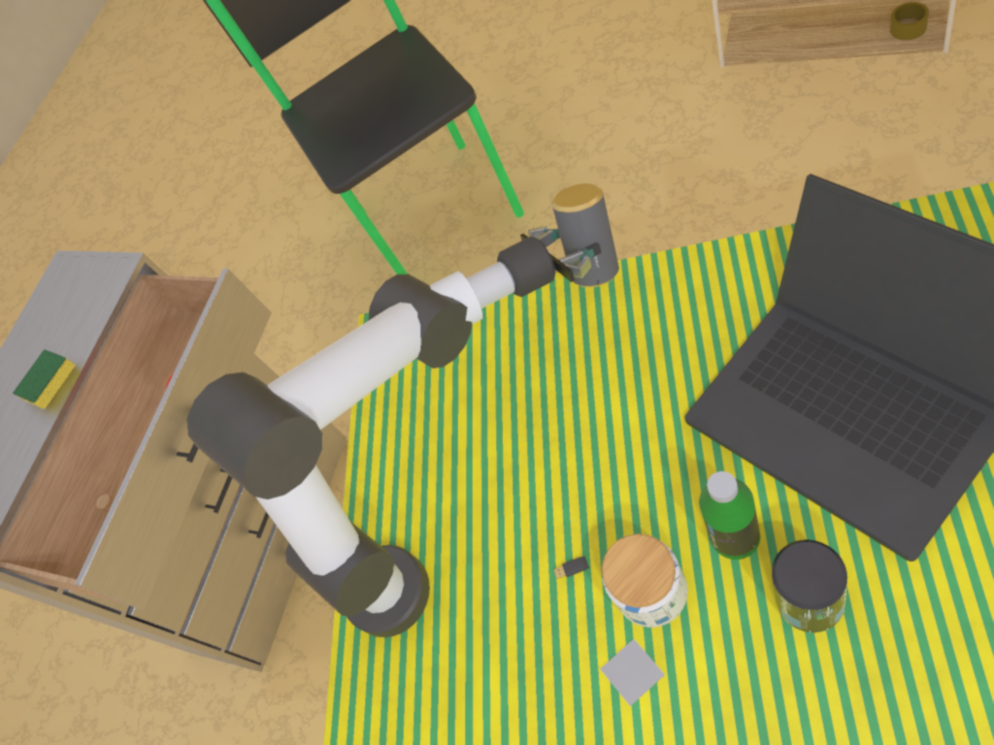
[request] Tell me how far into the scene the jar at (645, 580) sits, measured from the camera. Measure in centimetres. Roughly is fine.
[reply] I'd say 94 centimeters.
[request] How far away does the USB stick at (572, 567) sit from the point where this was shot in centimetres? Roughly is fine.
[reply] 106 centimeters from the camera.
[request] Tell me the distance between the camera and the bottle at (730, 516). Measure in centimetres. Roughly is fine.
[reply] Maybe 90 centimeters.
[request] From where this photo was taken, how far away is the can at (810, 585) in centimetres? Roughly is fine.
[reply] About 87 centimeters from the camera.
